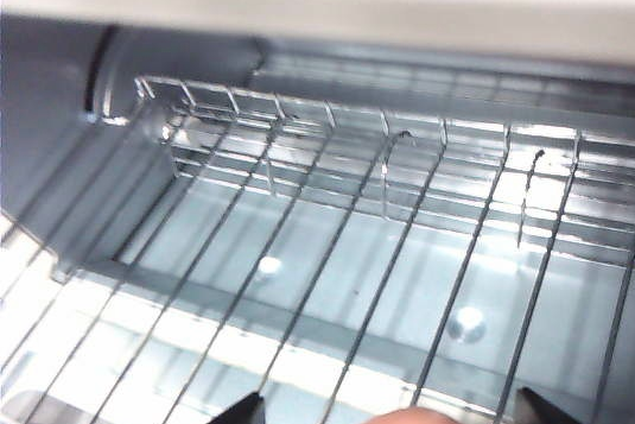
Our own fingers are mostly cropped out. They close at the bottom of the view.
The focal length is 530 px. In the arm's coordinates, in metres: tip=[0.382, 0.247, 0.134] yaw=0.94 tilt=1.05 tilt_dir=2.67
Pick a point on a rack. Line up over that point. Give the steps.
Rack: at (565, 194)
Going straight down, the gripper lands at: (393, 407)
Error right in the image ≈ 0.062 m
Error up in the image ≈ 0.122 m
Image right, in the arm's axes = (cos(yaw), sin(yaw)) = (cos(0.94), sin(0.94)) = (0.590, 0.808)
Image up, in the arm's axes = (-sin(yaw), cos(yaw)) = (-0.808, 0.590)
Move = error right × image right + error up × image up = 0.062 × (0.590, 0.808) + 0.122 × (-0.808, 0.590) = (-0.062, 0.122) m
New position = tip + move = (0.382, 0.247) + (-0.062, 0.122) = (0.320, 0.369) m
Distance to move = √((-0.062)² + 0.122²) = 0.137 m
Already lined up (within 0.02 m)? 0.137 ≥ 0.02, so no
